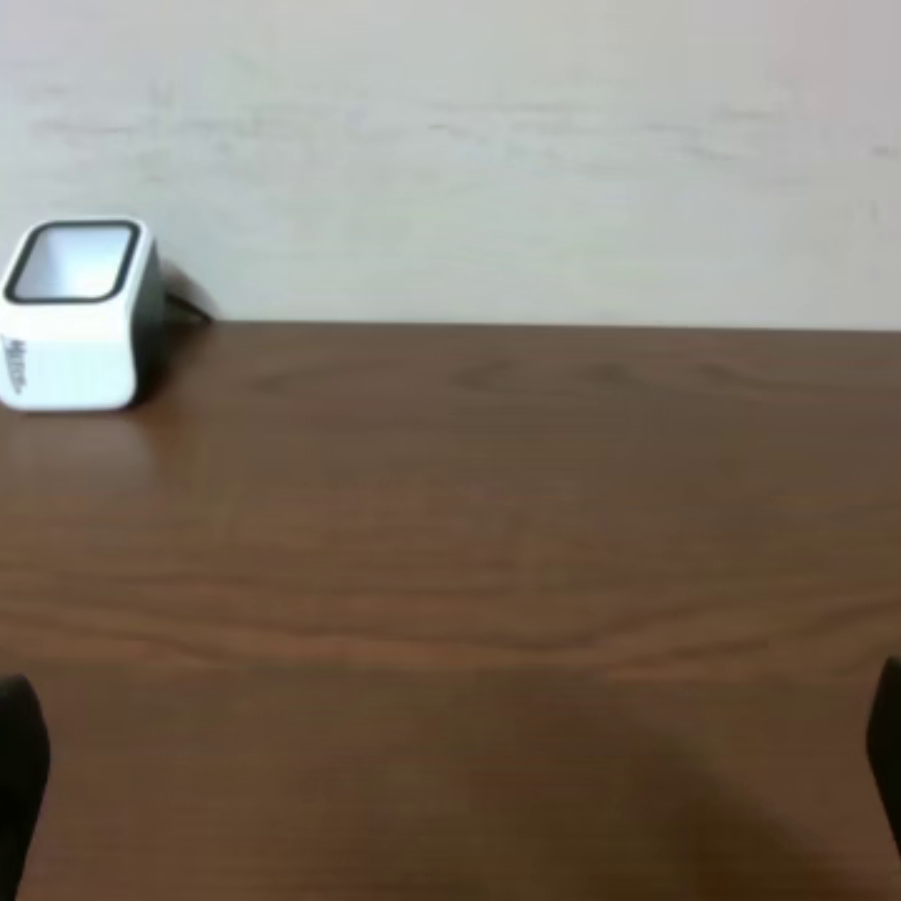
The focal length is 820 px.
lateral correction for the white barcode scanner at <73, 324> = left
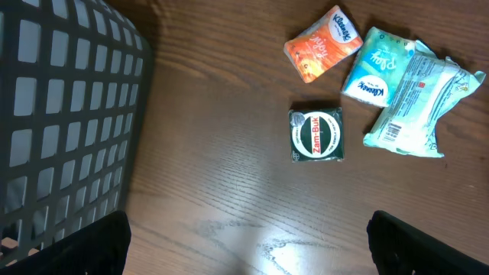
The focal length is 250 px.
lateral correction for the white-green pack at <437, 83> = right
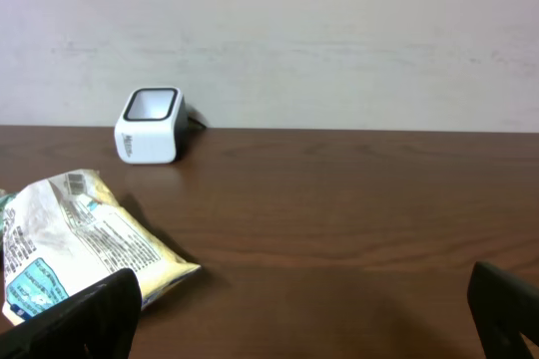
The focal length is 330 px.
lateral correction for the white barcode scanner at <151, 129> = left
